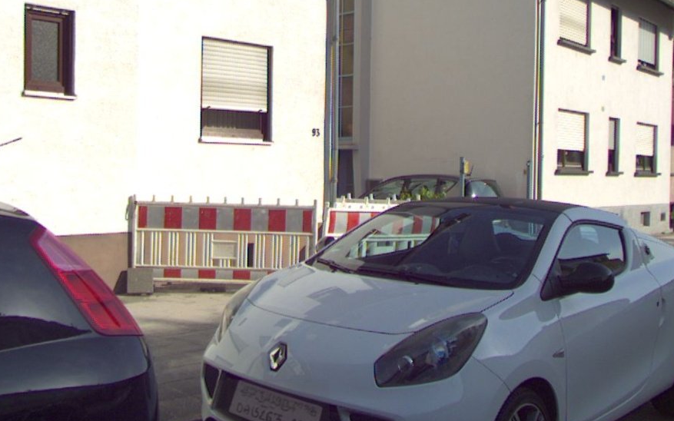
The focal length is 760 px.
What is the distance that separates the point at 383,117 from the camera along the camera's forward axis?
61.7 feet

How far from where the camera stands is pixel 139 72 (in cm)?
888

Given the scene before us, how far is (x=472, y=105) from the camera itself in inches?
680

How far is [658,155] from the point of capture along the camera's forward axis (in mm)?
22809

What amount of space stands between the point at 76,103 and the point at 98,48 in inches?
26.8

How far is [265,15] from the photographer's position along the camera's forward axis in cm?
1025

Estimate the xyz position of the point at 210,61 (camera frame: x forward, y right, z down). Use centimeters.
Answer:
(968, -164, -184)

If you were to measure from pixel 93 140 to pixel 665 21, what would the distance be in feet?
62.9

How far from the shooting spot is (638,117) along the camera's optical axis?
69.3 ft

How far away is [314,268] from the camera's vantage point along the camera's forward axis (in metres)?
4.28

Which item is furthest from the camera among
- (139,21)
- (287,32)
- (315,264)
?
(287,32)

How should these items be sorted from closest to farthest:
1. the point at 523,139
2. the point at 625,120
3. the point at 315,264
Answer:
the point at 315,264 → the point at 523,139 → the point at 625,120

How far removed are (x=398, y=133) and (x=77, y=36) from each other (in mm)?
11349

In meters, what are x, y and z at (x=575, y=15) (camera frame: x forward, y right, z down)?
(17.87, 5.25, -4.21)

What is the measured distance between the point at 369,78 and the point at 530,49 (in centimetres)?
409

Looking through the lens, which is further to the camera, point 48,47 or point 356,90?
point 356,90

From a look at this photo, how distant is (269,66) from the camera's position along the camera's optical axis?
10.4 meters

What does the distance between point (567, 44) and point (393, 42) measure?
381 cm

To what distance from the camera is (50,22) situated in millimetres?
7729

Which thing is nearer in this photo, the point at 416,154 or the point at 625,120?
the point at 416,154

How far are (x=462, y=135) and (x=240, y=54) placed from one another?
8436 mm

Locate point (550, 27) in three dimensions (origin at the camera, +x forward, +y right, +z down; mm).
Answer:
(16673, 4407, -3713)

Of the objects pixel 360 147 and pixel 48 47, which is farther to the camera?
pixel 360 147
